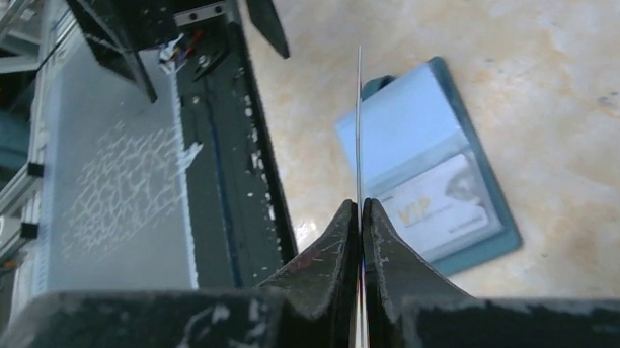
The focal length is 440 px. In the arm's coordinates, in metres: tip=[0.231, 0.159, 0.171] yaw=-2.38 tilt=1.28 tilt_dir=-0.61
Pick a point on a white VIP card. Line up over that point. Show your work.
White VIP card: at (438, 204)
Spot straight below the gripper: (509, 256)
Offset right in the picture ~ -0.042 m
Offset up in the picture ~ 0.036 m
Picture right, in the arm's axes = (cos(yaw), sin(yaw)) = (cos(-2.38), sin(-2.38)) = (-0.724, -0.690)
Picture up, in the arm's axes = (-sin(yaw), cos(yaw)) = (0.690, -0.724)
Move = offset right * picture right + offset up * picture up = -0.042 * (-0.724, -0.690) + 0.036 * (0.690, -0.724) = (0.055, 0.003) m
Target = tip + move = (0.231, 0.159) + (0.055, 0.003) = (0.286, 0.162) m
Distance to move = sqrt(0.055**2 + 0.003**2) = 0.055 m
Lined up before the move (within 0.02 m)? 0.055 >= 0.02, so no
